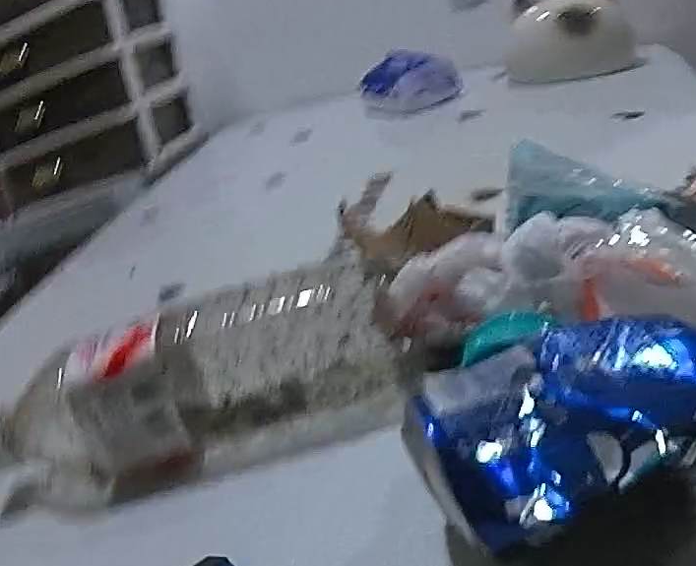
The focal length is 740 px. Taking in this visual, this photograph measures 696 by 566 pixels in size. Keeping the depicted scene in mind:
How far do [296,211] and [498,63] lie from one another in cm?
57.6

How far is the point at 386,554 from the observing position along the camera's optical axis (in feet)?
0.821

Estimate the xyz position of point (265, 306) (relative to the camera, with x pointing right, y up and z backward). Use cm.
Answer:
(-3.8, -1.0, -33.7)

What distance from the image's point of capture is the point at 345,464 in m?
0.307

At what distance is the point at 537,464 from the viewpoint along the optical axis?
0.652ft

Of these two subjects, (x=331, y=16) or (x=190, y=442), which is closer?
(x=190, y=442)

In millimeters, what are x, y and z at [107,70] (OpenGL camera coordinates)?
(-352, 311, -994)

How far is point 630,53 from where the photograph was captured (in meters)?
0.877

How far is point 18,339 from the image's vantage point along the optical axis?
59.6cm

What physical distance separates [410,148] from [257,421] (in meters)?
0.482

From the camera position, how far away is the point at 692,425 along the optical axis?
189mm

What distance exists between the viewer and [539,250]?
0.338 m

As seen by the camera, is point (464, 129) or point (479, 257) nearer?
point (479, 257)

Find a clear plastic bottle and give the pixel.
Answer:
(210, 386)

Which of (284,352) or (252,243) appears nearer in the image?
(284,352)

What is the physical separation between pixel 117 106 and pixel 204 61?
0.226 m

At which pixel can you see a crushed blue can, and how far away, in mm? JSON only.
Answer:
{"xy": [586, 421], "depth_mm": 203}

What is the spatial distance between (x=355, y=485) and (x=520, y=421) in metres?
0.104

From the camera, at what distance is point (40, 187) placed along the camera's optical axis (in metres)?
1.069
